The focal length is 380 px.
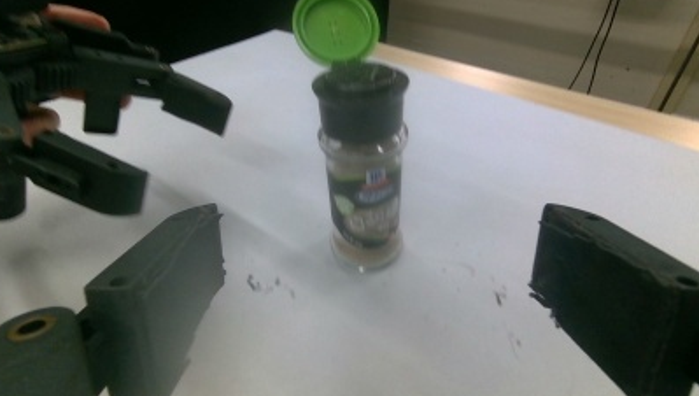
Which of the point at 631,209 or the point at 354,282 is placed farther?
the point at 631,209

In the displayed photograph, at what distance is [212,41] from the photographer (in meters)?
0.857

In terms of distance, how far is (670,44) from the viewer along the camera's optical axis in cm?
111.0

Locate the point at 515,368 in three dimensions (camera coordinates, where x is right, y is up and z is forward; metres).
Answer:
(0.074, -0.076, 0.169)

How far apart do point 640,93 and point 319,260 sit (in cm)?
142.0

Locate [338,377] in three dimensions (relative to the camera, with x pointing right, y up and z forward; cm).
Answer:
(-0.5, -7.9, 16.8)

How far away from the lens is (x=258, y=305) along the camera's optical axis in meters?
0.198

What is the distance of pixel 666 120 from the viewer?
14.66 inches

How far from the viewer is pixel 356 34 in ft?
0.605

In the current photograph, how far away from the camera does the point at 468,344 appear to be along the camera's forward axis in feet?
0.585

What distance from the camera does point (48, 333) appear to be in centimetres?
5.5

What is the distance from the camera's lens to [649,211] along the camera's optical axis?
0.244m

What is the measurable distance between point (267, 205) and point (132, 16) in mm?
685

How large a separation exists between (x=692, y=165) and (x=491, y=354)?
235 millimetres

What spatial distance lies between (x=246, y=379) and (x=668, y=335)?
0.509ft

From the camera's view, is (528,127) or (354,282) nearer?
(354,282)

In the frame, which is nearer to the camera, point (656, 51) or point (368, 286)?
point (368, 286)
